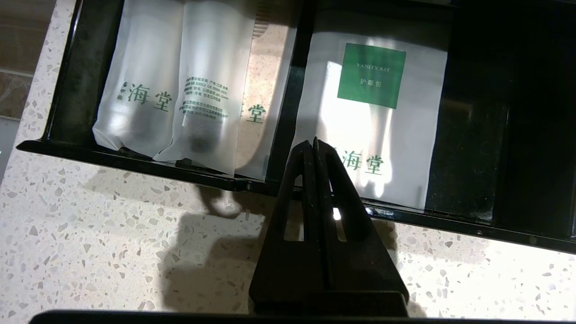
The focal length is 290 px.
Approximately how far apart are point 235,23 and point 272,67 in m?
0.028

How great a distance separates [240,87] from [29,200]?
0.135m

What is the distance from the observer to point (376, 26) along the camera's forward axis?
144 mm

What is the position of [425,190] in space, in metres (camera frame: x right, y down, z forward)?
(0.067, 0.012, 0.143)

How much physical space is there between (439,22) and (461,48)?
0.057 feet

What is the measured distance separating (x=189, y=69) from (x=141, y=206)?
79mm

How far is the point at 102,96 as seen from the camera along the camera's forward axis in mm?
149

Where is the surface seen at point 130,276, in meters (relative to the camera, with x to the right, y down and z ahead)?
(-0.086, 0.060, 0.156)

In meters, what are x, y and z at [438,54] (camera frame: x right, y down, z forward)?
(0.074, -0.056, 0.144)

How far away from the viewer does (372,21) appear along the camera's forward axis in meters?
0.145

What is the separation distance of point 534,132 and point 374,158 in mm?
74

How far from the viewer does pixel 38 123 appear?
0.167 meters

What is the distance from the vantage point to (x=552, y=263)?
15.4cm

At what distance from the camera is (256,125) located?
154 mm

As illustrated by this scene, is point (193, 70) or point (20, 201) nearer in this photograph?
point (193, 70)

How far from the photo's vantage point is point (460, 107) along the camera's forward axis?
0.486 feet

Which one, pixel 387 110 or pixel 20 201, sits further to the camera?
pixel 20 201

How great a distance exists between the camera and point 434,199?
14.7 centimetres

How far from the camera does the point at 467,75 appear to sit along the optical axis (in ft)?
0.483

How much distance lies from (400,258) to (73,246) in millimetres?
178
